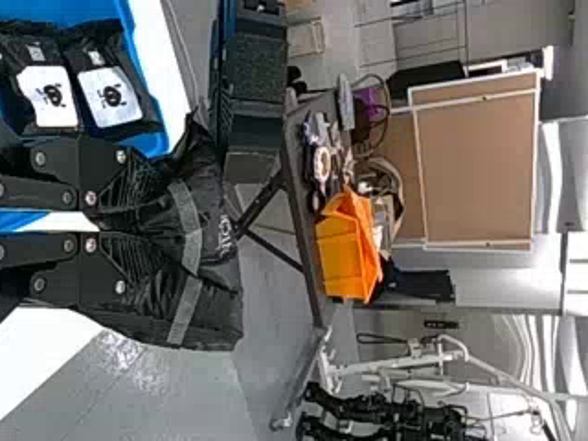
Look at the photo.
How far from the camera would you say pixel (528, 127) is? About 9.9 feet
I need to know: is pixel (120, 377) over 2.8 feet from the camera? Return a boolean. True
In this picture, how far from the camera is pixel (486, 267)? About 15.0 feet
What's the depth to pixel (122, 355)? About 5.0 feet
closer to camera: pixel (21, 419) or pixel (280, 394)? Pixel (21, 419)
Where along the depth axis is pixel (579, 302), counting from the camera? About 13.2 feet
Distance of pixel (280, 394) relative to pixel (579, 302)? About 10.7 feet
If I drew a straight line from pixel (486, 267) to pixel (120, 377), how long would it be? About 13.7 feet
